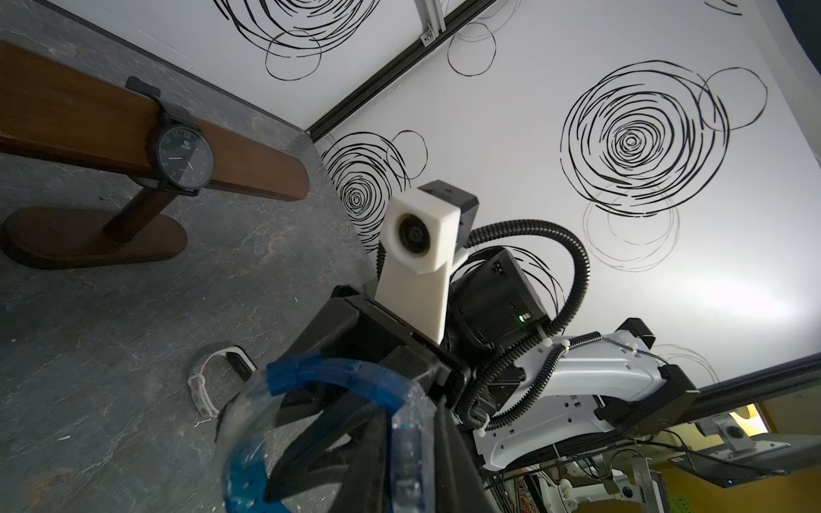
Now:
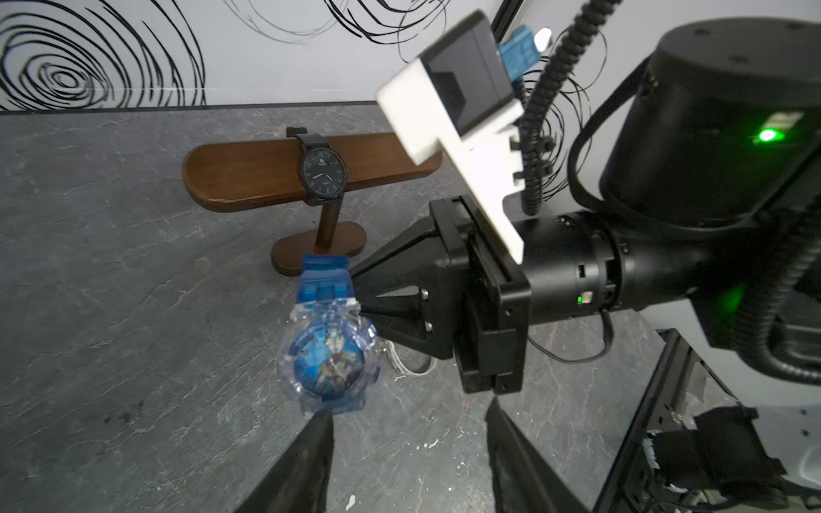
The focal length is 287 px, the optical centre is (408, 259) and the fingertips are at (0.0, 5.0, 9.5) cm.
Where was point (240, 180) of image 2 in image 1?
[42, 114]
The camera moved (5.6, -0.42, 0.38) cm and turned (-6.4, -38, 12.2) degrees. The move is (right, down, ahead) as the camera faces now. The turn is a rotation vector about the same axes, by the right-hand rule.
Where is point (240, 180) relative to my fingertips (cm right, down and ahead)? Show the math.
Match in image 1: (42, 114)
Lens distortion: small
Corrected for the turn = (42, 114) rotated by (6.4, 38, -12.2) degrees = (316, 175)
Shift in x = 316 - 240 = 76 px
Pixels from centre = 316 - 408 = -92 px
Depth = (focal length · move right - pixels from centre · move ahead) / shift = (287 · 5.6 - (-92) · 0.38) / 76 = (1607.2 - (-34.96)) / 76 = 1642.16 / 76 = 21.6 cm
Right of the camera ≈ -12.6 cm
Down from the camera ≈ -5.6 cm
From the fingertips = (right, down, depth) - fingertips = (-12.6, -5.6, 21.6) - (0.0, 5.0, 9.5) = (-12.6, -10.6, 12.1) cm
Between the fingers? no
